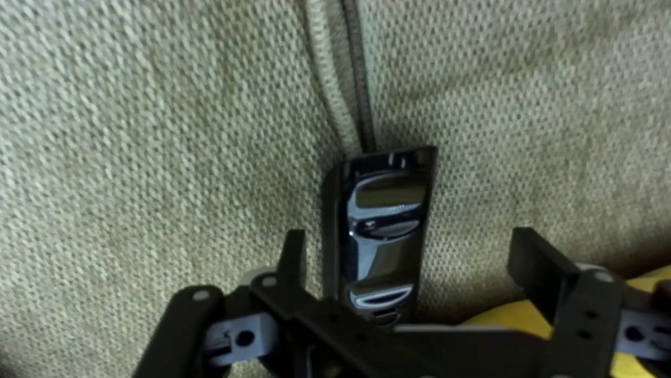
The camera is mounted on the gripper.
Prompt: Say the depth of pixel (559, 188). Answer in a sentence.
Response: The depth is 16 centimeters.

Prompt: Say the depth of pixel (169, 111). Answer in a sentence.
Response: The depth is 13 centimeters.

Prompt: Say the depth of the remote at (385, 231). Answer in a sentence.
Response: The depth is 15 centimeters.

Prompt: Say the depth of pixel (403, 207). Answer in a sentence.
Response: The depth is 15 centimeters.

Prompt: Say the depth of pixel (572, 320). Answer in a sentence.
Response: The depth is 9 centimeters.

